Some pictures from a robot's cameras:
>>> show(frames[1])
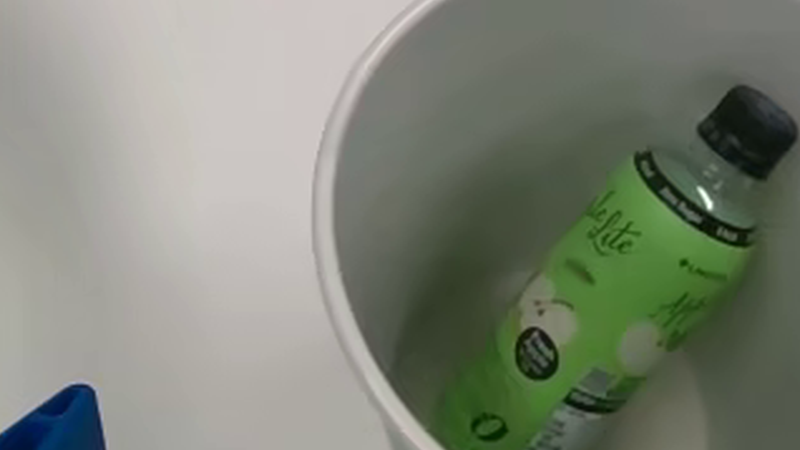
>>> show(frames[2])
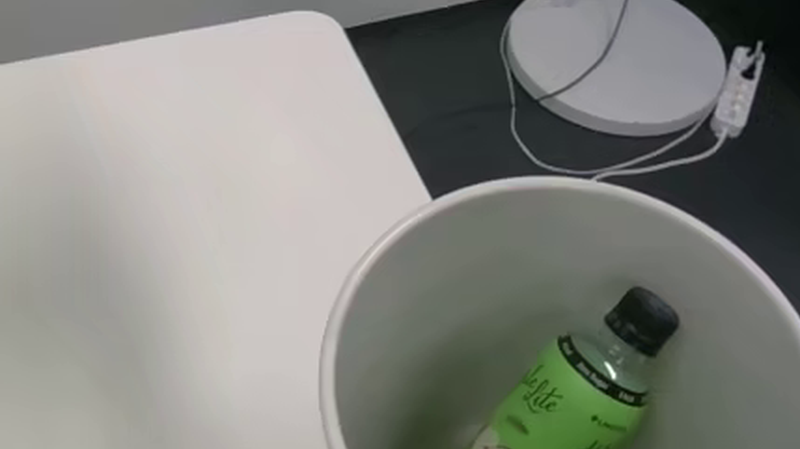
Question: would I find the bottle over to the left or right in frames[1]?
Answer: Right

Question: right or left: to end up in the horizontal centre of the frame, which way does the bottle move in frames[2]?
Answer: Left

